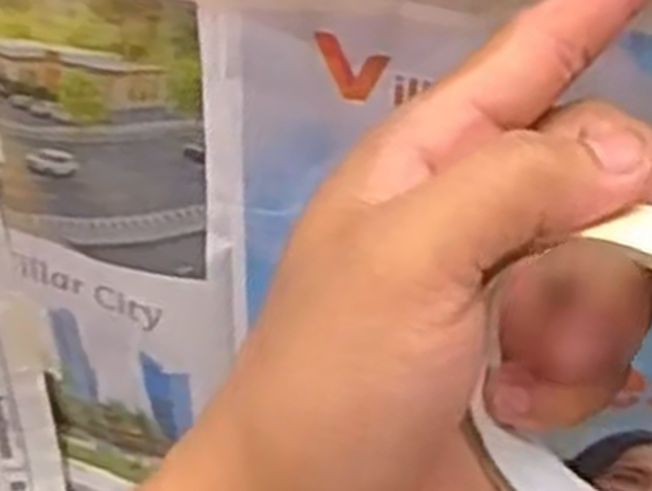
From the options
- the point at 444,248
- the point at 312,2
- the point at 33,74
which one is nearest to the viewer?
the point at 444,248

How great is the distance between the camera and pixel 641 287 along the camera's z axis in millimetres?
290

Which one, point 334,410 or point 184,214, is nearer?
point 334,410

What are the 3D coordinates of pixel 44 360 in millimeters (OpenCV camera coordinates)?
(-111, 45, 501)

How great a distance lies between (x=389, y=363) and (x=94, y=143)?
0.647 feet

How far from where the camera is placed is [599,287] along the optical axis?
0.288 metres

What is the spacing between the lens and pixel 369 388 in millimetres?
246

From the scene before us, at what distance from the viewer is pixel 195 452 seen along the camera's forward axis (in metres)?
0.275

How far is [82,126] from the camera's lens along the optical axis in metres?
0.409

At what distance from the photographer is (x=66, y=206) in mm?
429

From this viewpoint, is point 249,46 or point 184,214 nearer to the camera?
point 249,46

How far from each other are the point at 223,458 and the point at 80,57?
6.82 inches

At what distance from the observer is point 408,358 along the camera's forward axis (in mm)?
244

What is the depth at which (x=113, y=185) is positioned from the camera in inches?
16.48

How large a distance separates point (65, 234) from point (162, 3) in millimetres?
102

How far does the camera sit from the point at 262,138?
0.391 metres

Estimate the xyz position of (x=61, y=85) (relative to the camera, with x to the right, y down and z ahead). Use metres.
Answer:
(-0.084, -0.051, 0.399)

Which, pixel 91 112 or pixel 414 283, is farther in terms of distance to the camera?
pixel 91 112

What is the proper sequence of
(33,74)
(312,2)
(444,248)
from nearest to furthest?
(444,248)
(312,2)
(33,74)

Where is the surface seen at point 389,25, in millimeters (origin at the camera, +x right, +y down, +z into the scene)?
(19, -64, 358)

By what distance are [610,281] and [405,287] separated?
0.068 metres

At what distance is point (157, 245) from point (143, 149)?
3.9cm

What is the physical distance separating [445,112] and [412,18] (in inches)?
3.05
